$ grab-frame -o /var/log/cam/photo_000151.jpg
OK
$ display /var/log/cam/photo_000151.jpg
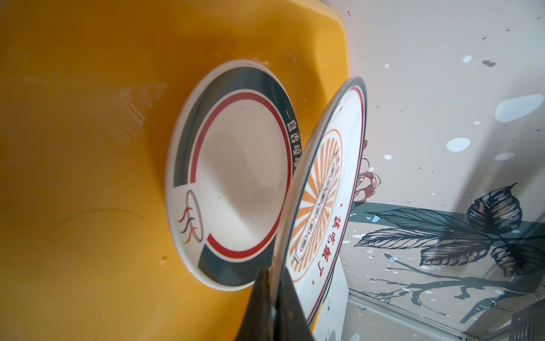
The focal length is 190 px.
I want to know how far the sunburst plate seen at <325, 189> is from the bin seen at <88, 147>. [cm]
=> ~15.3 cm.
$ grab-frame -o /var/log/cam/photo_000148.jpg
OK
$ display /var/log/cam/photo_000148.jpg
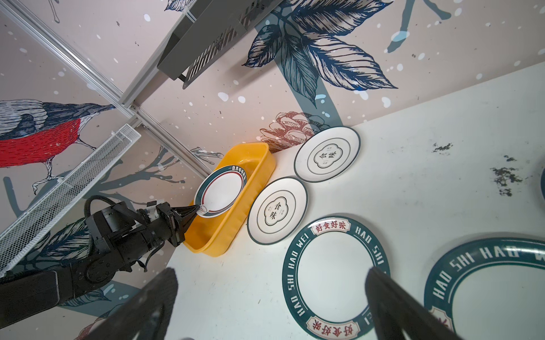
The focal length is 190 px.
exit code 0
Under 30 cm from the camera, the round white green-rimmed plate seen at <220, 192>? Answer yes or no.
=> No.
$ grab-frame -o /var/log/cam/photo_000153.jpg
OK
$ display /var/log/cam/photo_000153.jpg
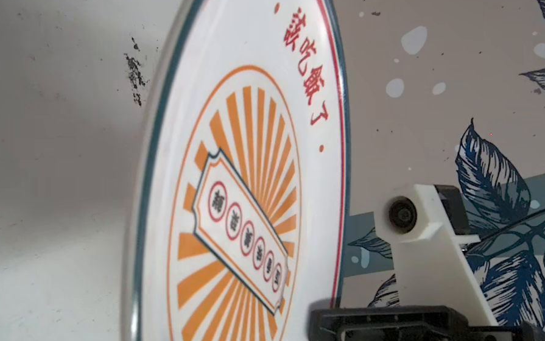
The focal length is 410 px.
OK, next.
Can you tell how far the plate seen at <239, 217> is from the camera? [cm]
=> ~13.8 cm.
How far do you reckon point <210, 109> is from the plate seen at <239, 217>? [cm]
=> ~4.1 cm.
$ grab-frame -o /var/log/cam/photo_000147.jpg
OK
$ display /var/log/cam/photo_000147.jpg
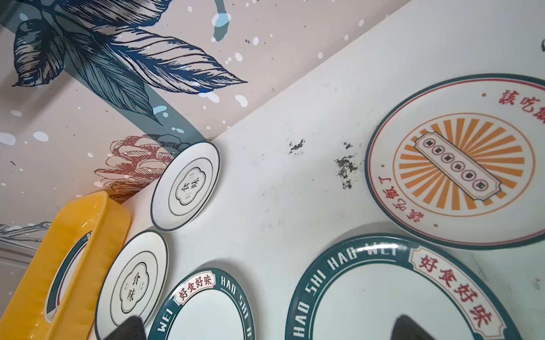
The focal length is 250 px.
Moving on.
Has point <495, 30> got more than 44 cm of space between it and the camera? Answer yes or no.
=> No.
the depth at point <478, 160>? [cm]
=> ~24.4 cm.
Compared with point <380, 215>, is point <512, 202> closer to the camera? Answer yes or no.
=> Yes.
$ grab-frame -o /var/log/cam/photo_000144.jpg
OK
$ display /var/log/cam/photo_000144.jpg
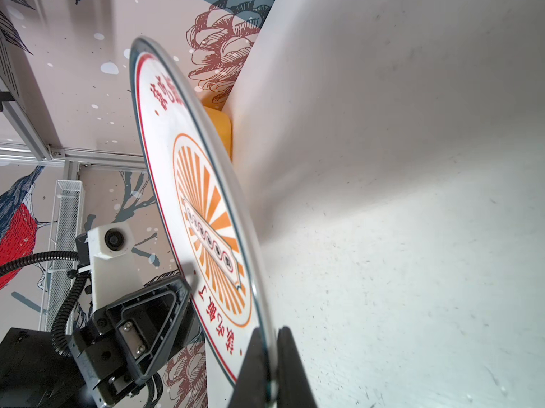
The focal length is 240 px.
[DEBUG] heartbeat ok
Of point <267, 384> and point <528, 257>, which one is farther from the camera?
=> Point <528, 257>.
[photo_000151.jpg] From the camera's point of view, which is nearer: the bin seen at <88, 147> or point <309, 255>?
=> The bin seen at <88, 147>.
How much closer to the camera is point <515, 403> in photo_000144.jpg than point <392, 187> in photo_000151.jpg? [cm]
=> 21.9 cm.
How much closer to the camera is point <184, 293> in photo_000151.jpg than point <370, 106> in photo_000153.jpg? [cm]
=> 50.8 cm.
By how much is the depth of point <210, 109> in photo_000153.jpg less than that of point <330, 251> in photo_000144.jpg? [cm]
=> 14.7 cm.
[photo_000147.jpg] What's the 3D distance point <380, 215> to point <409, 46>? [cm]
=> ~24.4 cm.
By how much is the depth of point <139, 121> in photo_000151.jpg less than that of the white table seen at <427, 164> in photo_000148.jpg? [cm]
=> 23.6 cm.
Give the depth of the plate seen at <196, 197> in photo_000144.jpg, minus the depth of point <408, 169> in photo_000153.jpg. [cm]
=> -49.0 cm.
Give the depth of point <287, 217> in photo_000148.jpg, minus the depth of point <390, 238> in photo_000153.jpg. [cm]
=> 17.2 cm.
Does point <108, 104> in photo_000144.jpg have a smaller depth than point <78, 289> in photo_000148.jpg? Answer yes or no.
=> No.
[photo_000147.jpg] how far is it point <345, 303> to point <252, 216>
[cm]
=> ~17.1 cm.
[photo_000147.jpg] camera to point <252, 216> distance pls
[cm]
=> ~36.7 cm.
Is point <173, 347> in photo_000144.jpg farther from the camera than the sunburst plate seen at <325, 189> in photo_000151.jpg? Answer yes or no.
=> Yes.
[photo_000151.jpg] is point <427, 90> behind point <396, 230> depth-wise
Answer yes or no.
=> No.
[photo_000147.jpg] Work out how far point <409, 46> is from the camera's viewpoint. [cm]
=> ~36.8 cm.
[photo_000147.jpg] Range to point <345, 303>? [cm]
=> ~24.2 cm.
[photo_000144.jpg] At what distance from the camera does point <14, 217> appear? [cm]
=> ~63.2 cm.
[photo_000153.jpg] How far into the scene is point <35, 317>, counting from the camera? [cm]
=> ~20.2 cm.
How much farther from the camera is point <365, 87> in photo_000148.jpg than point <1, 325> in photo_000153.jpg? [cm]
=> 28.2 cm.
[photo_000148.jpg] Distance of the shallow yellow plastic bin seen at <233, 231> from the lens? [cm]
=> ~50.9 cm.
